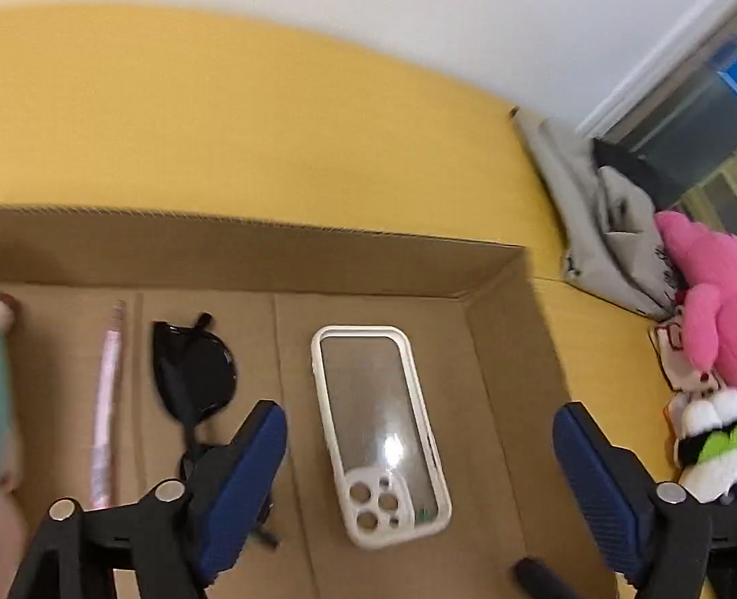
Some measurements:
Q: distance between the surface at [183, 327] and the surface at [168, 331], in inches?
0.5 in
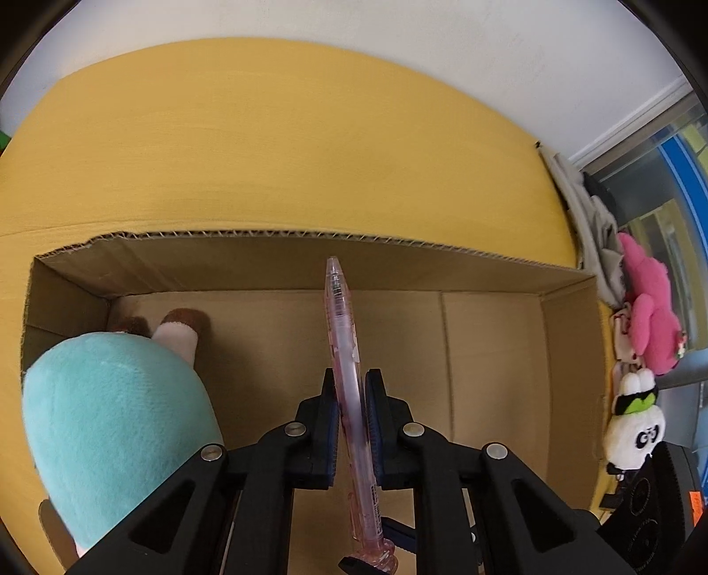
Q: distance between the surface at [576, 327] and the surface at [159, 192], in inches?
16.9 in
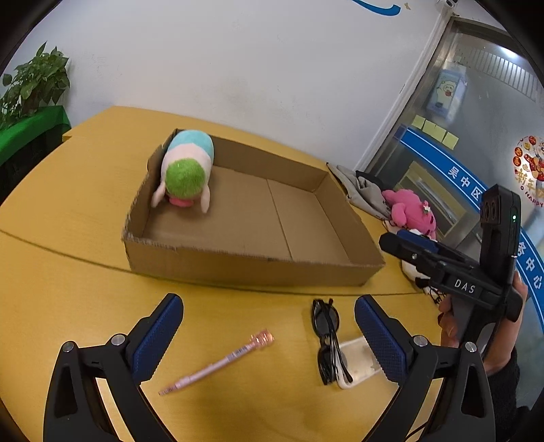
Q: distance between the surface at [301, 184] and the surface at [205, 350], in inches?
20.1 in
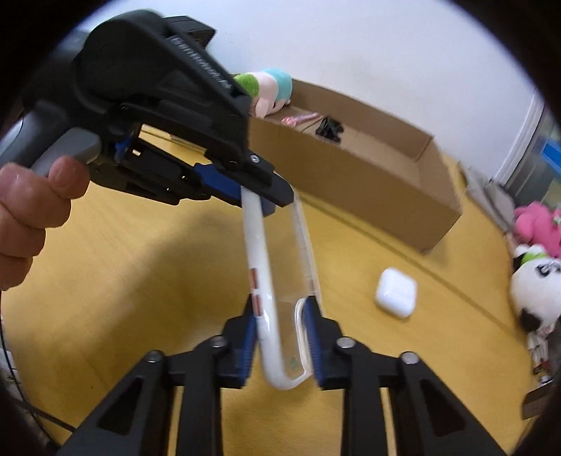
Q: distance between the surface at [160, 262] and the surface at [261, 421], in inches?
5.7 in
